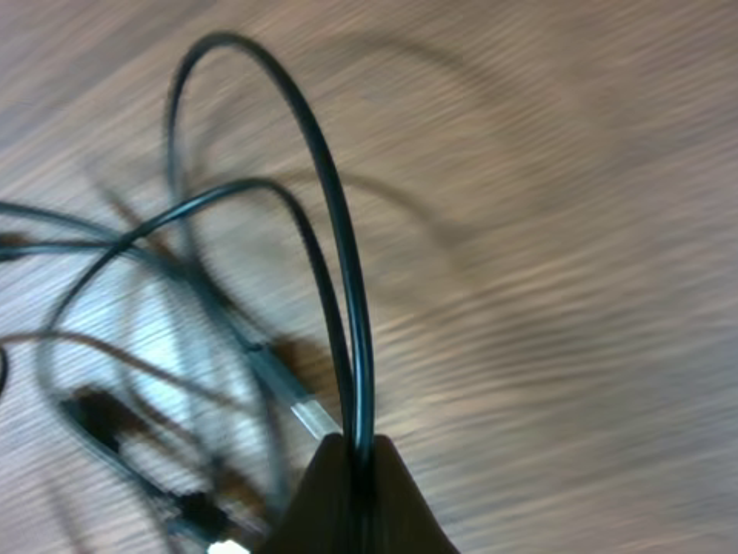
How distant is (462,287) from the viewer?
14.1cm

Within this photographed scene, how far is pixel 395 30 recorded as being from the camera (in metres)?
0.142

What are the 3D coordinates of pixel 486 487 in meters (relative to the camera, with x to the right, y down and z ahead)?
(0.033, 0.059, 0.141)

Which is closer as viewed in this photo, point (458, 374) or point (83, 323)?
point (458, 374)

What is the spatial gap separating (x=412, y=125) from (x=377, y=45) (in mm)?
26

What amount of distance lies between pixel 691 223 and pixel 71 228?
192 millimetres

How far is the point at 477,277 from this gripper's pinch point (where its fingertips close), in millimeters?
65

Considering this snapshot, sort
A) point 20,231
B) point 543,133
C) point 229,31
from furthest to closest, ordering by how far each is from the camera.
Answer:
1. point 20,231
2. point 229,31
3. point 543,133

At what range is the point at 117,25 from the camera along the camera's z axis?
0.543 feet

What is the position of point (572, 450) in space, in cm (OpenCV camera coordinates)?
(5.5, 4.7, 13.5)

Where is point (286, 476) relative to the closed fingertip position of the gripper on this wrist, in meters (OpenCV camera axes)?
(-0.024, 0.028, 0.062)

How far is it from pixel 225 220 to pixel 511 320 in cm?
9.2

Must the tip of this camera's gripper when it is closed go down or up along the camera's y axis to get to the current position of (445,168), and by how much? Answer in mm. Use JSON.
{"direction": "up", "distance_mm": 65}

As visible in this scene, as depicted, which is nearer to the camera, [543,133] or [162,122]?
[543,133]

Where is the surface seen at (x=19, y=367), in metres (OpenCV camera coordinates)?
(-0.130, 0.034, 0.182)

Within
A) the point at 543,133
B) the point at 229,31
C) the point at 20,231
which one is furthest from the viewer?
the point at 20,231

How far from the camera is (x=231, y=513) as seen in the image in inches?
6.37

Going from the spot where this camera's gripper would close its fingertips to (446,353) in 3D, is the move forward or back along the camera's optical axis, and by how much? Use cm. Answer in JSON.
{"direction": "forward", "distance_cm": 4.8}

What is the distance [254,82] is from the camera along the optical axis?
0.154m

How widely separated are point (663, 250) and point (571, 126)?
40 millimetres

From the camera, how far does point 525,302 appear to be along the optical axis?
0.137 meters

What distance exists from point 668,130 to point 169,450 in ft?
0.580

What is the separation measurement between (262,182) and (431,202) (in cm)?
5.3

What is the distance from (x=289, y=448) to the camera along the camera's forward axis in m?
0.156

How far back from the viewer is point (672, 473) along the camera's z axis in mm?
130

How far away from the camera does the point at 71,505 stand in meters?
0.178

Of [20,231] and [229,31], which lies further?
[20,231]
